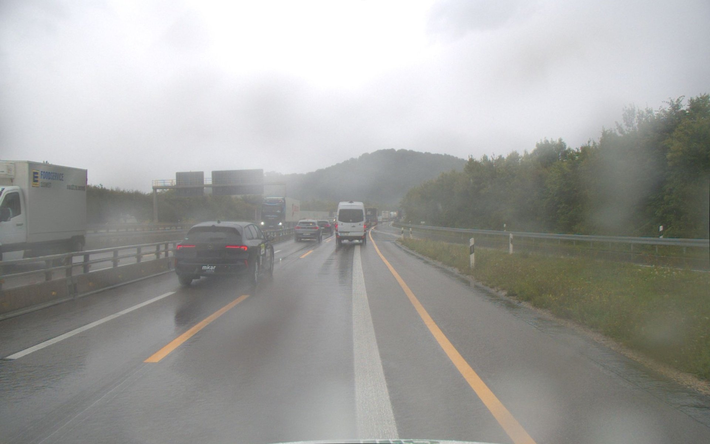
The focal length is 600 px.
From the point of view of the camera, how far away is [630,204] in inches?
1472

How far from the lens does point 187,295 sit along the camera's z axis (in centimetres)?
1236

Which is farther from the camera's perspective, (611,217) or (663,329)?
(611,217)

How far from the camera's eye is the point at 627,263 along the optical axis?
61.4ft

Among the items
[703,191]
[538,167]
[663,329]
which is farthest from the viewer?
[538,167]

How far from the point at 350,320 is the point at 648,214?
3478 cm

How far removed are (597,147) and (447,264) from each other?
88.5 ft

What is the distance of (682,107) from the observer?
36.6 meters

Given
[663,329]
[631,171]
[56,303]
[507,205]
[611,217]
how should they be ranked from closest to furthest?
[663,329] → [56,303] → [631,171] → [611,217] → [507,205]

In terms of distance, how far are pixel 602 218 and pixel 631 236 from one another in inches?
122

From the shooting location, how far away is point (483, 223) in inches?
2544

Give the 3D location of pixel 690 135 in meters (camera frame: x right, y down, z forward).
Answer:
(17.74, -4.23, 32.17)

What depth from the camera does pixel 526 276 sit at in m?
14.1

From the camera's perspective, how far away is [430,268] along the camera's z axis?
63.0ft

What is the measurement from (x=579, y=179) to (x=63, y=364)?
41500mm

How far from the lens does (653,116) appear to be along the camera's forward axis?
37.5 m

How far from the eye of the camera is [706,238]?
30099mm

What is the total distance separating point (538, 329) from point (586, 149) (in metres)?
34.9

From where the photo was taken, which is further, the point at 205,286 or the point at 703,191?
the point at 703,191

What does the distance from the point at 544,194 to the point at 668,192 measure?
1513cm

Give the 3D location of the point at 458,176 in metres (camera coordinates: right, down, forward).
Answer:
(13.04, -5.30, 79.76)

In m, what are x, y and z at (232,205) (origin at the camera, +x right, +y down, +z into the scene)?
(-2.74, -0.26, 12.70)

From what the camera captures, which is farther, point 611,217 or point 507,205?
point 507,205
